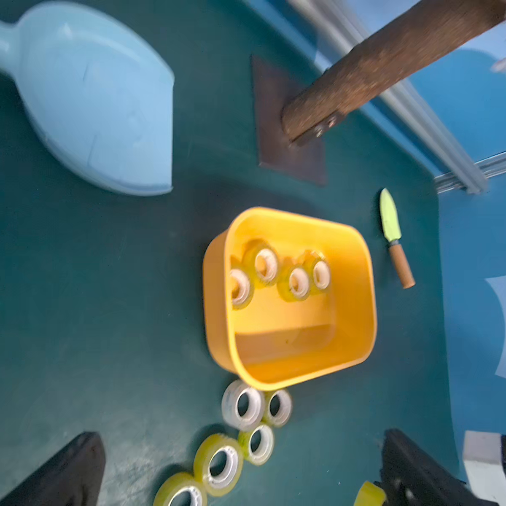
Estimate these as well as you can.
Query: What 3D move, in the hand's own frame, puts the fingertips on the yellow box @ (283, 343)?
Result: 5.0 cm right; 14.7 cm down; 21.3 cm forward
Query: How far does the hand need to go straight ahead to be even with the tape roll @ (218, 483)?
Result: approx. 9.1 cm
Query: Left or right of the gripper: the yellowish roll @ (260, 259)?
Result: right
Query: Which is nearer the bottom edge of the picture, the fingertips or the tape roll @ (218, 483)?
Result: the tape roll @ (218, 483)
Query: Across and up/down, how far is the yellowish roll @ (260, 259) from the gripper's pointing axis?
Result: 2.0 cm right; 4.8 cm down
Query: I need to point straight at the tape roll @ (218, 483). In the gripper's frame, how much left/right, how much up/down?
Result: 2.3 cm left; 20.1 cm down
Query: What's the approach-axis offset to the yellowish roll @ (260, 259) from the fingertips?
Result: approx. 23.1 cm
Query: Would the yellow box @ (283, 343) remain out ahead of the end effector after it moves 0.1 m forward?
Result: yes
